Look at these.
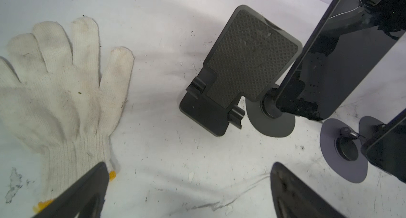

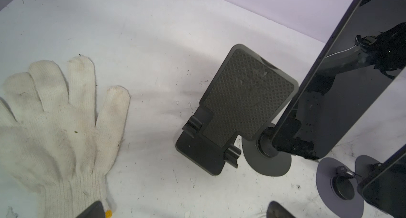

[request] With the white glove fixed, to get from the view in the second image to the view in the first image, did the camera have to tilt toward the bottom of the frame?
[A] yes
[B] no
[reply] A
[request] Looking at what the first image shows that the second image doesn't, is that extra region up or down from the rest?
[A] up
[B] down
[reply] B
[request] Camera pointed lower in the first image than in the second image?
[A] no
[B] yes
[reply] B
